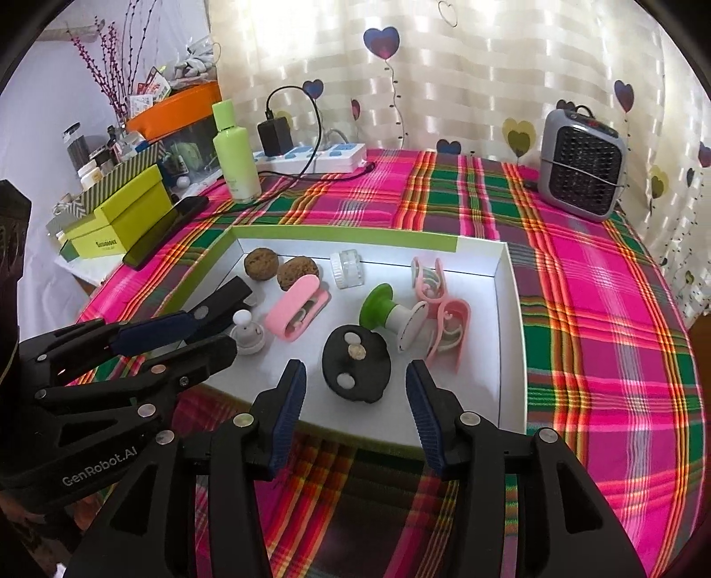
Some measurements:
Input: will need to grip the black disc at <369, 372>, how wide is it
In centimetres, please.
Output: 3.9 centimetres
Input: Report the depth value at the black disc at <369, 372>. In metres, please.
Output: 0.142 metres
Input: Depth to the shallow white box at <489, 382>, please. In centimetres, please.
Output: 14.2 centimetres
